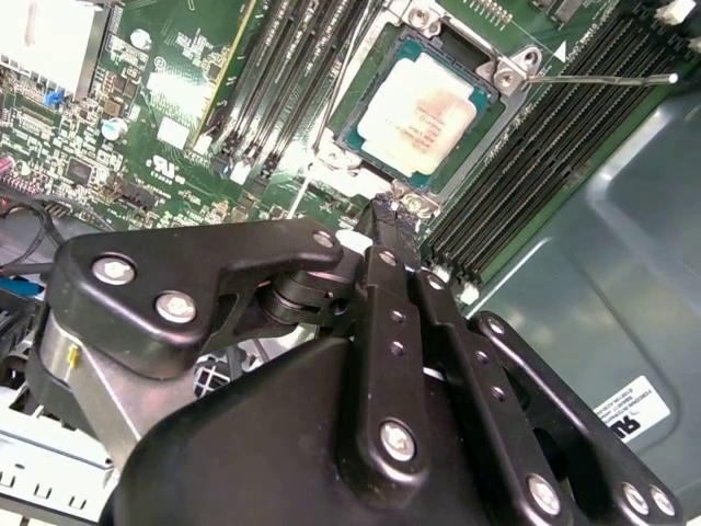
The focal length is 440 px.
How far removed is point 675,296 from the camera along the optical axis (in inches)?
5.89

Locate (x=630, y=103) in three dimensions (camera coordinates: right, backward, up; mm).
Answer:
(127, -194, 71)

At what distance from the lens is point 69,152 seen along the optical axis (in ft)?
0.714

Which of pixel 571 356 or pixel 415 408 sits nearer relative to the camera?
pixel 415 408

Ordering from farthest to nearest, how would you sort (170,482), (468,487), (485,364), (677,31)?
(677,31), (485,364), (468,487), (170,482)

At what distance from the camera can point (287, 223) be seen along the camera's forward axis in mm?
113

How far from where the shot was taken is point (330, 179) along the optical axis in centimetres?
21.0

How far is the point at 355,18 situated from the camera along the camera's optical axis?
0.180m

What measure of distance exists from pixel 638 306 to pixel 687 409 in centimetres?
4.2

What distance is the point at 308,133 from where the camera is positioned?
206 mm

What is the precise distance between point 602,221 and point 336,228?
0.128 metres

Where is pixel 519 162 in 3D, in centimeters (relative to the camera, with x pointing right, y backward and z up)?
(8.3, -21.0, 4.8)

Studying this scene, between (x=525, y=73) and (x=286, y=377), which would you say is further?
(x=525, y=73)

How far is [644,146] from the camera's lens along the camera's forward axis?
0.199 metres

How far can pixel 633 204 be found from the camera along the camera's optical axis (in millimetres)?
187

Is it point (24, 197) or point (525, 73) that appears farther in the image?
point (24, 197)

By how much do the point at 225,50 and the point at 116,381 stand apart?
0.548 feet

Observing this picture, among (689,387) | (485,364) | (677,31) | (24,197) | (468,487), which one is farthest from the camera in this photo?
(24,197)

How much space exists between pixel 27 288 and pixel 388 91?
9.29 inches

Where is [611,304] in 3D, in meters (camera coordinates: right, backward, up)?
(0.104, -0.171, -0.017)

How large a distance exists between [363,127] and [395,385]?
0.149 m

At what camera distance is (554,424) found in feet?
0.329

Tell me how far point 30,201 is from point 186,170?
0.084 metres
